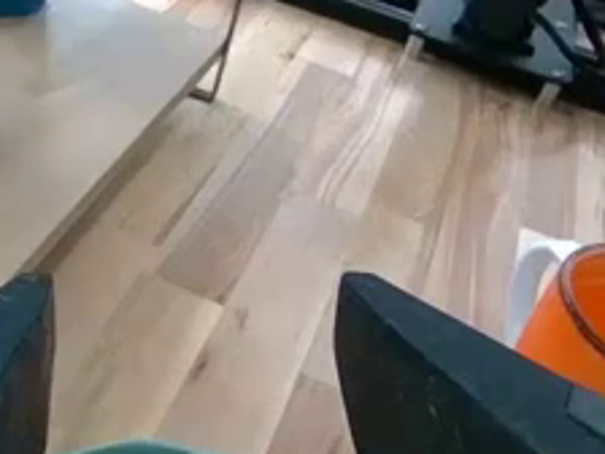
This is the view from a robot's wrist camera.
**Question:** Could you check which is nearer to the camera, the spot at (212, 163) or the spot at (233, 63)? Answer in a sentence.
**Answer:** It's the spot at (212, 163).

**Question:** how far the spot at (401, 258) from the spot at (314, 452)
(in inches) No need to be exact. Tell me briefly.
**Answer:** Looks like 6 in.

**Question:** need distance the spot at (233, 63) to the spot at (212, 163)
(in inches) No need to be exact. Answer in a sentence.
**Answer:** They're about 5 in apart.

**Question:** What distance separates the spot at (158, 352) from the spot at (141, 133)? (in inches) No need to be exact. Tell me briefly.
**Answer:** About 5 in, straight-line.

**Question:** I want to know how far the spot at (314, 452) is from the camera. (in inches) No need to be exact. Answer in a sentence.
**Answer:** I'd estimate 15 in.

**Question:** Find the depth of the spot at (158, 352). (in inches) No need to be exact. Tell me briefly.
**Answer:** About 15 in from the camera.

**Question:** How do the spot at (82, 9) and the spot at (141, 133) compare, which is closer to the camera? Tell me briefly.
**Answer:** The spot at (141, 133), by the look of it.

